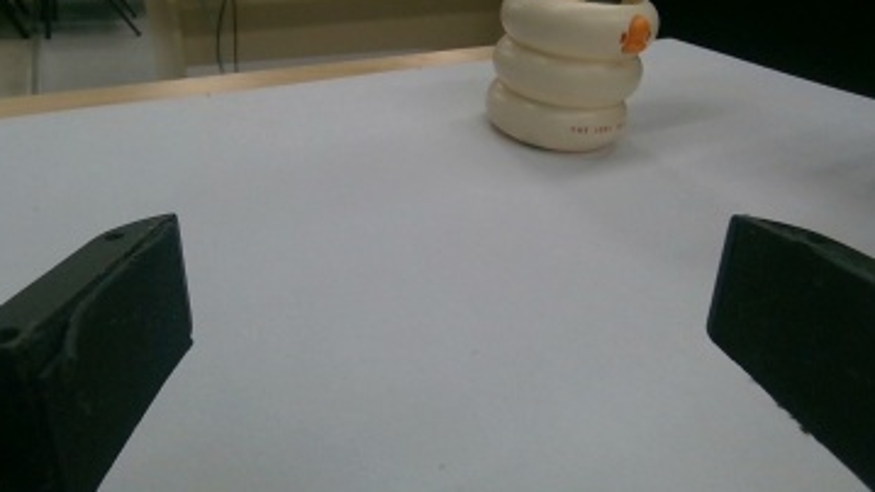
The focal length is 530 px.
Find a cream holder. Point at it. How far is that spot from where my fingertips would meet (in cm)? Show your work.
Where the fingertips would meet: pixel (439, 233), depth ≈ 11.2 cm
Cream holder: pixel (566, 57), depth ≈ 33.7 cm
Ahead = object depth − fingertip depth = 33.7 − 11.2 = 22.5 cm
Right of the fingertips ≈ 10.1 cm
Down from the fingertips ≈ -10.9 cm
Total distance = √(ahead² + right² + down²) = √(22.5² + 10.1² + (-10.9)²) = 27.0 cm
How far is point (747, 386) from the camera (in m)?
0.208
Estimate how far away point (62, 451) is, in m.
0.060
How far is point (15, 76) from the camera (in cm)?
227.9
